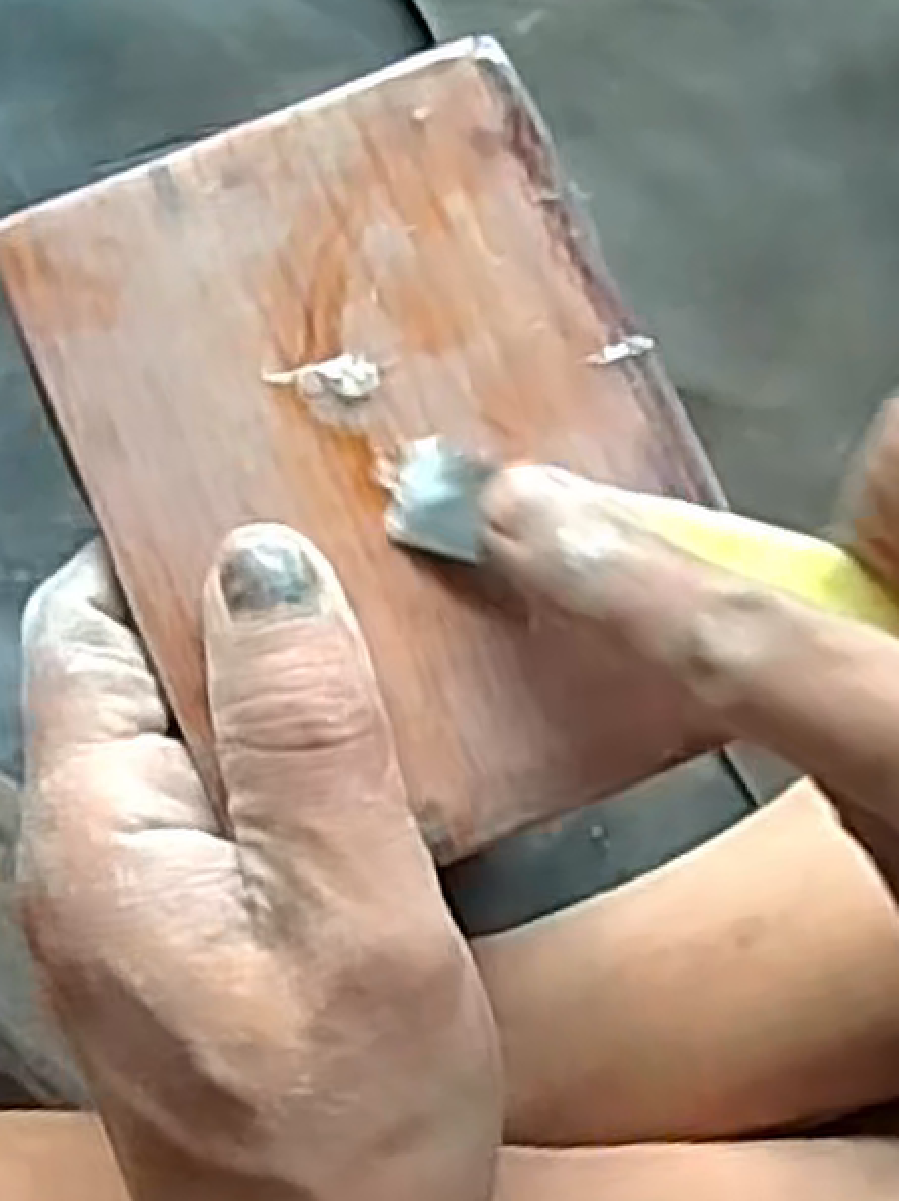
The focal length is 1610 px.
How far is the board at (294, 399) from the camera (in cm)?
26.0
